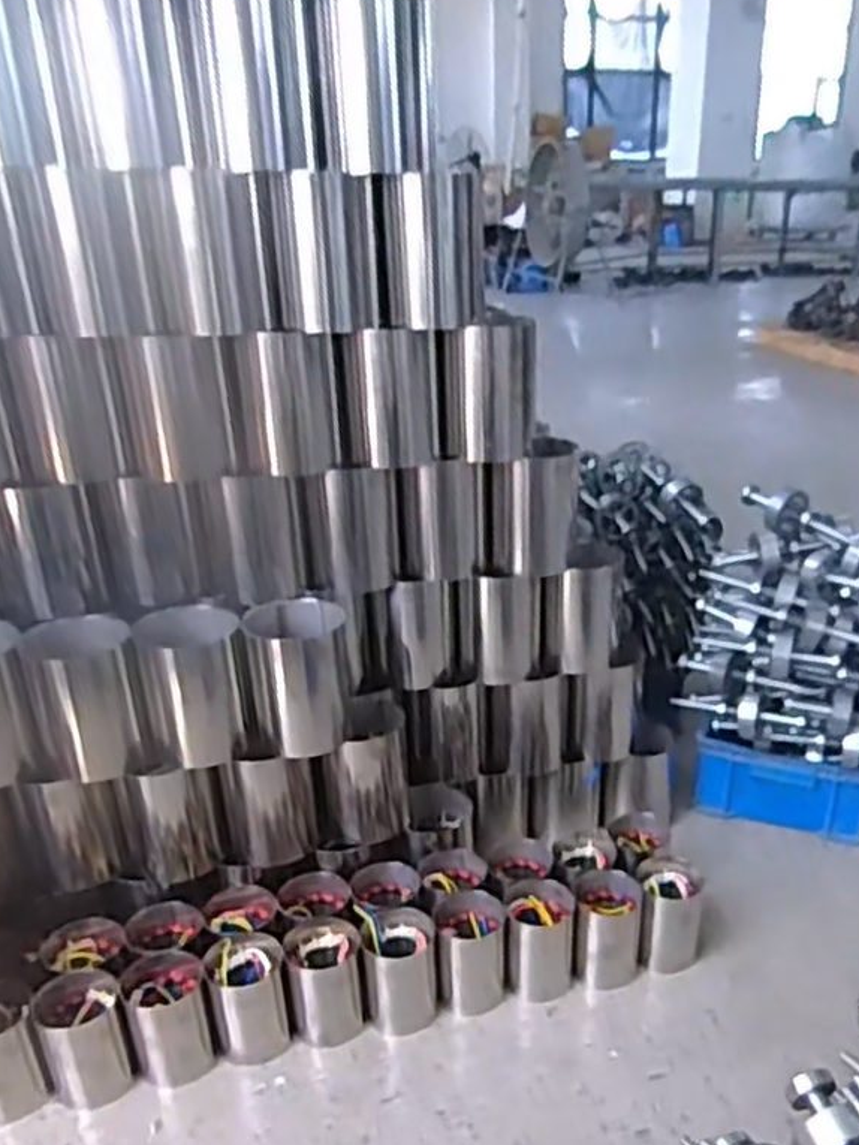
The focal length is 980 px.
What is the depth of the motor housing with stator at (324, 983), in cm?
122.6
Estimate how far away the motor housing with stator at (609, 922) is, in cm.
130.9
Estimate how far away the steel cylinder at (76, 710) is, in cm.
117.3
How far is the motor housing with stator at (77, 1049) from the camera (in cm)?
111.3
